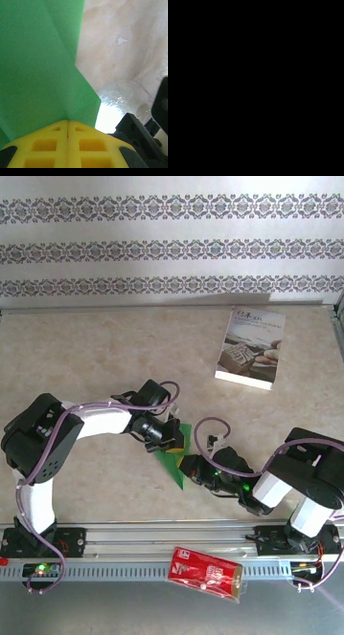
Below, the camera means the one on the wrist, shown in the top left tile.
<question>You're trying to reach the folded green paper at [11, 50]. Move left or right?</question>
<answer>left</answer>
